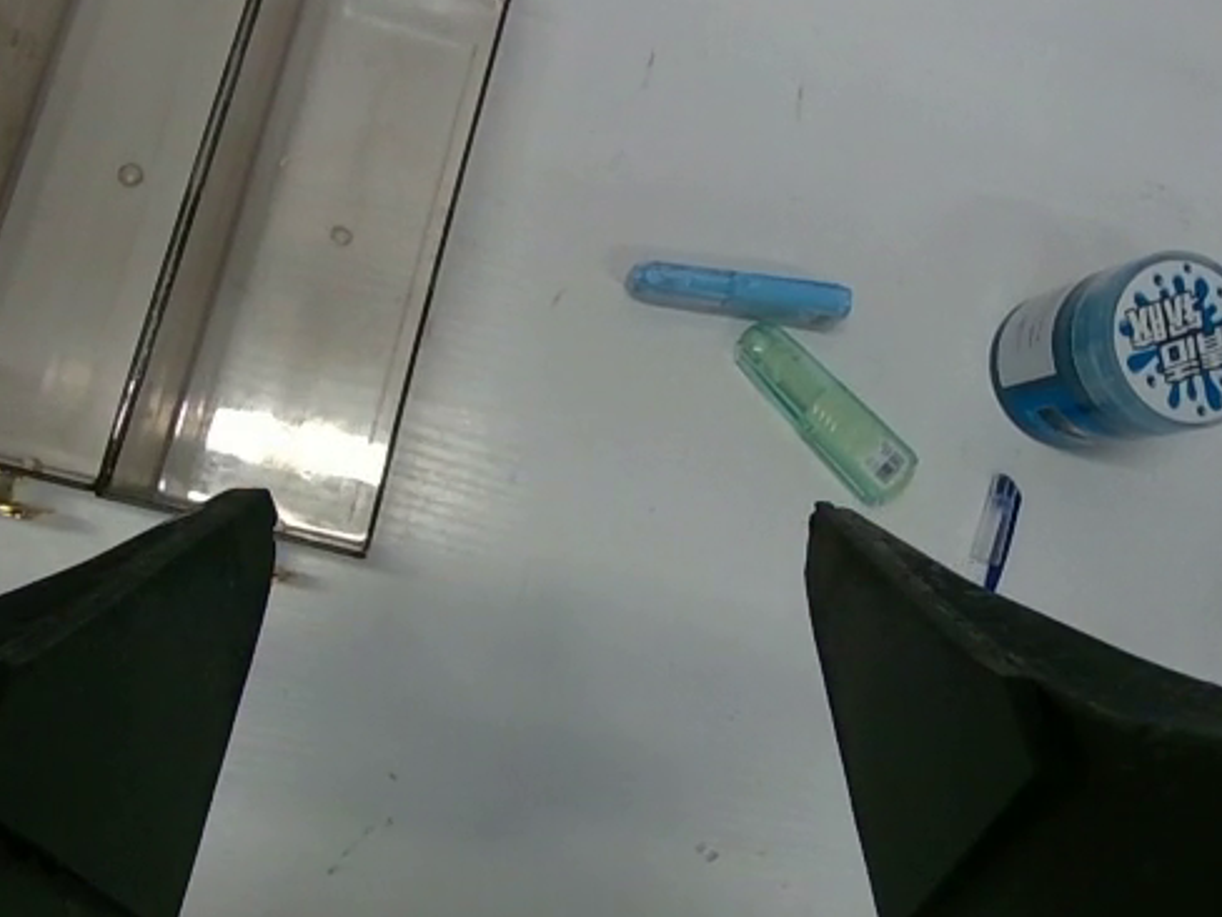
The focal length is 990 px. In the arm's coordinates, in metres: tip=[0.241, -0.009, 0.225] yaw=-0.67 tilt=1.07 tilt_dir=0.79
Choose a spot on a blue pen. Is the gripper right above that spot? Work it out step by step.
Blue pen: at (677, 286)
Going straight down, the gripper lands at: (446, 559)
Gap right in the image ≈ 0.081 m
Gap up in the image ≈ 0.100 m
Image right, in the arm's axes = (cos(yaw), sin(yaw)) = (cos(-0.67), sin(-0.67)) = (0.784, -0.621)
Image up, in the arm's axes = (-sin(yaw), cos(yaw)) = (0.621, 0.784)
Move = gap right * image right + gap up * image up = 0.081 * (0.784, -0.621) + 0.100 * (0.621, 0.784) = (0.126, 0.028) m
Goal = tip + move = (0.241, -0.009) + (0.126, 0.028) = (0.367, 0.019) m
Distance to move = sqrt(0.126^2 + 0.028^2) = 0.129 m
Lined up (within 0.02 m)? 0.129 >= 0.02, so no
